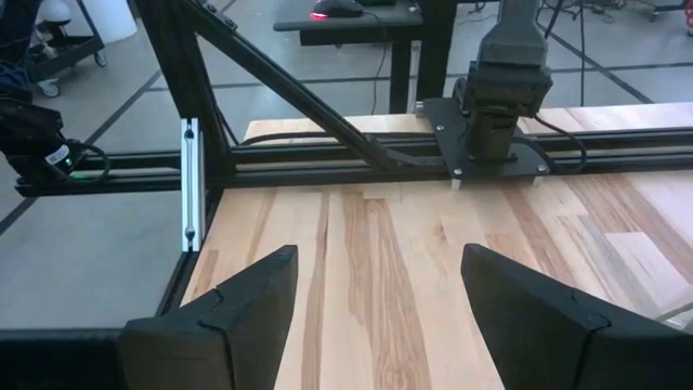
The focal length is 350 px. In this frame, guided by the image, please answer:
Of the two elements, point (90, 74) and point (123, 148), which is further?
point (90, 74)

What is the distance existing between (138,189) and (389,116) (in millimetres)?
397

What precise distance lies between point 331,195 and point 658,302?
0.351 metres

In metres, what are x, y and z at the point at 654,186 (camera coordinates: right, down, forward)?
(0.390, -0.012, 0.442)

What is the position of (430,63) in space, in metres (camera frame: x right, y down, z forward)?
(0.206, -0.331, 0.873)

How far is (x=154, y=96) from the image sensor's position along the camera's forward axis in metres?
2.590

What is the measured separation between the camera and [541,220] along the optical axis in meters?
0.407

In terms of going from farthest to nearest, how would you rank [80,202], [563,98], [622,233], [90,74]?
1. [90,74]
2. [563,98]
3. [80,202]
4. [622,233]

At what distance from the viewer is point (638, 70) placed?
2656 mm

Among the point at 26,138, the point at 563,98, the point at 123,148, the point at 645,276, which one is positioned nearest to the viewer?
the point at 645,276

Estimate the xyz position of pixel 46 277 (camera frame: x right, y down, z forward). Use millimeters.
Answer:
(-1215, 328, 1402)

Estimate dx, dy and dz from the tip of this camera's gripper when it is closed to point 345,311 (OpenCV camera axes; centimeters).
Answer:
(-1.2, 9.0, 22.3)

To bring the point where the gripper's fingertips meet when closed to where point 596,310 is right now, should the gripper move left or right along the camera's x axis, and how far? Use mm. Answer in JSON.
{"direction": "right", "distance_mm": 36}

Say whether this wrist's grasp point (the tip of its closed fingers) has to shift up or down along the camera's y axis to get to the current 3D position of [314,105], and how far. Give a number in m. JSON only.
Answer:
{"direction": "up", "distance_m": 0.122}

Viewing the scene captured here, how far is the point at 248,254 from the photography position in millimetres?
388

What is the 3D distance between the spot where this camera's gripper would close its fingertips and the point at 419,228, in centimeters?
30.7

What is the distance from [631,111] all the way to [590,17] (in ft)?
13.551

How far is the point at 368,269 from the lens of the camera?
36.6cm

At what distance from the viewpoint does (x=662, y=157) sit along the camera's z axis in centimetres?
45.8

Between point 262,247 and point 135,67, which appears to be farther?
point 135,67

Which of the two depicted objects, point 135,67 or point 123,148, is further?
point 135,67

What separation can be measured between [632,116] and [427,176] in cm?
38.0

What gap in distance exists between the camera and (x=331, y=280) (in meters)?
0.359

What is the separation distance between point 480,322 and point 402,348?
0.753 feet

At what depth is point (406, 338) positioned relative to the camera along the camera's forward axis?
1.016 ft

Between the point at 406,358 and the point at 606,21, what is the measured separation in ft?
15.057

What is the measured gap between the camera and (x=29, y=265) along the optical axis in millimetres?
1450
